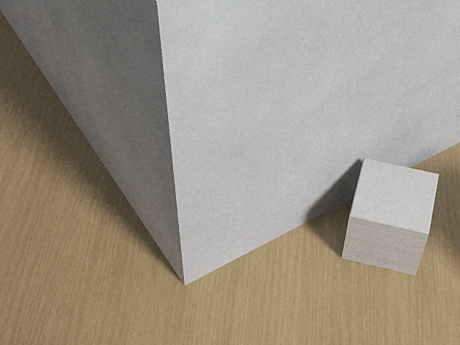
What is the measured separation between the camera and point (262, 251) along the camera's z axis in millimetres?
511

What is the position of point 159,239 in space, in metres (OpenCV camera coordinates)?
(-0.045, 0.042, 0.505)

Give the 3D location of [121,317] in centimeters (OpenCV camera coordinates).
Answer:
(-6.5, 8.7, 48.2)

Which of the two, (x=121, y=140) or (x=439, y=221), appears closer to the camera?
(x=121, y=140)

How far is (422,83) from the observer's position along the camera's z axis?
0.485m

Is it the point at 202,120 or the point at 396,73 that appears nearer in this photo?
the point at 202,120

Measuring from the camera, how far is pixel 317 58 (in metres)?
0.410

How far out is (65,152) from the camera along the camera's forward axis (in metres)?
0.566

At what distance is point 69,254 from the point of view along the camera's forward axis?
0.511 metres

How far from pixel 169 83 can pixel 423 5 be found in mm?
155

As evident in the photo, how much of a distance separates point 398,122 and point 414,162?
0.060 meters

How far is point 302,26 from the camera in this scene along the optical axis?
38.6 centimetres

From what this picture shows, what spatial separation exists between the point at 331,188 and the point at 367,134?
0.148 ft

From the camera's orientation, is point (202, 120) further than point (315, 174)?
No

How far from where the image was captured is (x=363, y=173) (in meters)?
0.491

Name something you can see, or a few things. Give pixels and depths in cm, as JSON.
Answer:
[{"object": "cube", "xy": [390, 216], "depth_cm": 47.0}]

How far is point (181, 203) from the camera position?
43.3 cm

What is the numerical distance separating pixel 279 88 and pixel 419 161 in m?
0.182
